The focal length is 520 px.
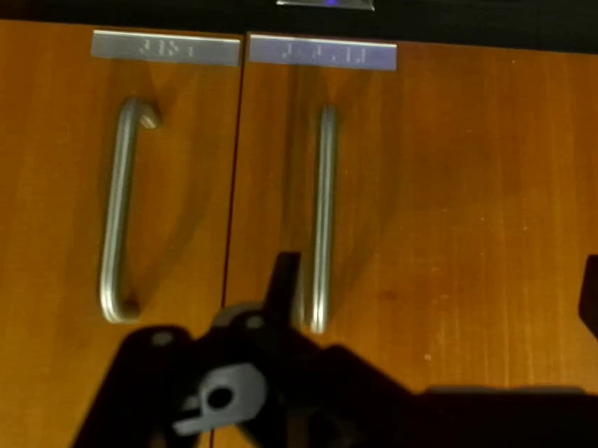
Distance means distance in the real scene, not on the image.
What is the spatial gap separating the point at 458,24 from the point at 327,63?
399 millimetres

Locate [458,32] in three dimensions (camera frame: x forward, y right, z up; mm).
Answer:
(594, 187, 225)

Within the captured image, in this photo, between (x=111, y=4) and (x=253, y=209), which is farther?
(x=111, y=4)

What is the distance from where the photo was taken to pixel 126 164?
0.233 metres

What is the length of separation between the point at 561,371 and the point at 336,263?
117 mm

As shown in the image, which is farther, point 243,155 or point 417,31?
point 417,31

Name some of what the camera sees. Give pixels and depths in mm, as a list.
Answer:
- honey-brown wooden cabinet door (503, 198): 252 mm
- matching metal bar handle (116, 212): 229 mm

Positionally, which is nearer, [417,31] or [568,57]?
[568,57]

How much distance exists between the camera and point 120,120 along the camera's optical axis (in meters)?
0.237

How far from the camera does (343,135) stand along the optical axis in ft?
0.858

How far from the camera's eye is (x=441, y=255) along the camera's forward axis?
24.8 cm

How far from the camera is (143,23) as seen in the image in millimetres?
603

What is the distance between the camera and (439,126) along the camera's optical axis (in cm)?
26.0

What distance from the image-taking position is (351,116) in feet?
0.864

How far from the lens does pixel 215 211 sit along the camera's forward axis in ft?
0.850

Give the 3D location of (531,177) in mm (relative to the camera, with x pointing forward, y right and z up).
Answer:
(253, 117, 24)

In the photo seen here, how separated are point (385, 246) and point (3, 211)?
18.4 centimetres

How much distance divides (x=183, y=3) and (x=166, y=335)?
578mm
